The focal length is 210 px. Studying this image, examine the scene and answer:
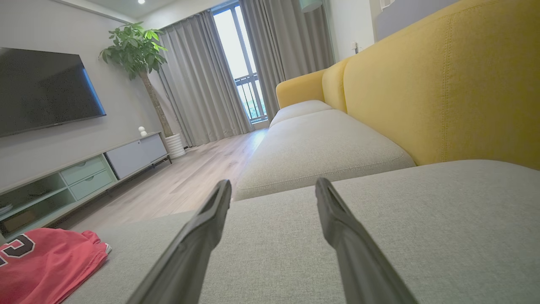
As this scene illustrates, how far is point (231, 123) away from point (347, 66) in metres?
2.73

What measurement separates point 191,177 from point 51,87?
1597 millimetres

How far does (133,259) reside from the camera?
1.178 ft

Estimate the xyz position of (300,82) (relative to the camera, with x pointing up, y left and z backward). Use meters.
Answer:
(1.073, -0.371, -2.597)

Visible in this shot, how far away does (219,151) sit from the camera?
2919 mm

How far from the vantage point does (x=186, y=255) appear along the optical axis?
6.7cm

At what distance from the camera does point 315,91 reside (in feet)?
8.48

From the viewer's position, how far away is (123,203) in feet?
6.26

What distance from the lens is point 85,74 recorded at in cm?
227.2

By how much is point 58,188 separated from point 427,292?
2.46 metres

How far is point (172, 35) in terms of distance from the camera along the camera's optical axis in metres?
3.38

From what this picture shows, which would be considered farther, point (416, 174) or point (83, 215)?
point (83, 215)

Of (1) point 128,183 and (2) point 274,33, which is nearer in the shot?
(1) point 128,183

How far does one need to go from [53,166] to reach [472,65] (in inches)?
114.57

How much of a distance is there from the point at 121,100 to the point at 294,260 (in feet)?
11.25

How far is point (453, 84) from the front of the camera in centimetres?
44.7

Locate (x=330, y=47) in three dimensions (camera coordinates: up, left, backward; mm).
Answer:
(1867, -917, -3174)

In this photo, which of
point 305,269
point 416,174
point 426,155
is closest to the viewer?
point 305,269

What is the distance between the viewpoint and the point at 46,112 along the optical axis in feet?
6.03

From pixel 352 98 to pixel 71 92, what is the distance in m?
2.75

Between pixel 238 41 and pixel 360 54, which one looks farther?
pixel 238 41

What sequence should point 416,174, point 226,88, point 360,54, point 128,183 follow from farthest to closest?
point 226,88, point 128,183, point 360,54, point 416,174

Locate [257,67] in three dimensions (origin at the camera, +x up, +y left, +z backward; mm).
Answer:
(1663, 213, -3414)
